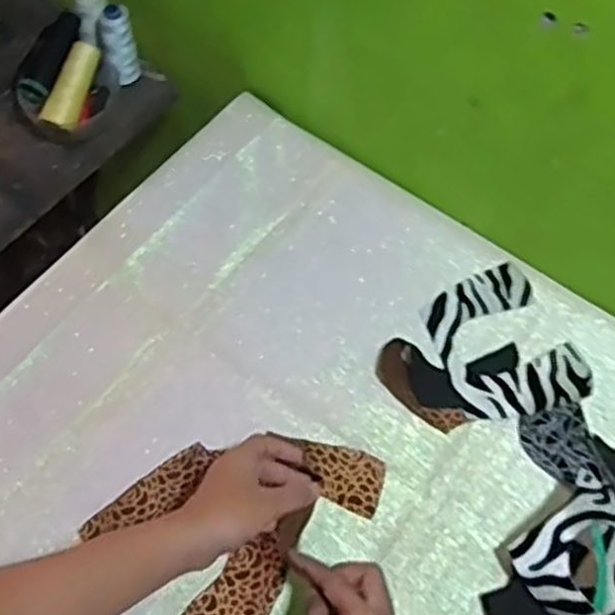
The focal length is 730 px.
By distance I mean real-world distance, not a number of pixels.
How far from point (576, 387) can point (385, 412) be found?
0.182 meters

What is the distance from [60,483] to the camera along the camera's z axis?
681 mm

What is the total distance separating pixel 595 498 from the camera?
674 mm

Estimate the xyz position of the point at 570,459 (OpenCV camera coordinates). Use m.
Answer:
(0.227, 0.127, 0.739)

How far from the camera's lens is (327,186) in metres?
0.854

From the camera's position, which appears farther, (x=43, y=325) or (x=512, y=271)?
(x=512, y=271)

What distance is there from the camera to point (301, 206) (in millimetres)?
838

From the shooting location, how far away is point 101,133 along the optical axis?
84.5cm

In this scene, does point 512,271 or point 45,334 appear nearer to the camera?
point 45,334

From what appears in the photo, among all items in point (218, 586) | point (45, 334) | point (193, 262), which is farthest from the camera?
point (193, 262)

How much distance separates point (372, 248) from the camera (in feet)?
2.673

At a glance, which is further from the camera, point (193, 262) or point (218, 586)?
point (193, 262)

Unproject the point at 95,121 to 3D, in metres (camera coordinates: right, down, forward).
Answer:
(-0.255, -0.222, 0.828)

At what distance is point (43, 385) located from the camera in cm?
71.0

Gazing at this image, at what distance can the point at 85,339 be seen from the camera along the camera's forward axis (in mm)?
734

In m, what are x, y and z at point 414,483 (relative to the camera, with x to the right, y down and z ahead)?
(0.088, 0.150, 0.714)

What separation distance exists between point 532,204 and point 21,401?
548 mm

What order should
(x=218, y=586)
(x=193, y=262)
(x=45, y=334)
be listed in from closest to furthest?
(x=218, y=586) < (x=45, y=334) < (x=193, y=262)

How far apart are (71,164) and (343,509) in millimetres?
484

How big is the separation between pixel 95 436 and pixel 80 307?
13.3cm

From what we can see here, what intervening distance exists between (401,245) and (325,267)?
0.087 meters

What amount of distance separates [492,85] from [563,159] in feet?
0.330

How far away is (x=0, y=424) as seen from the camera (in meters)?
0.693
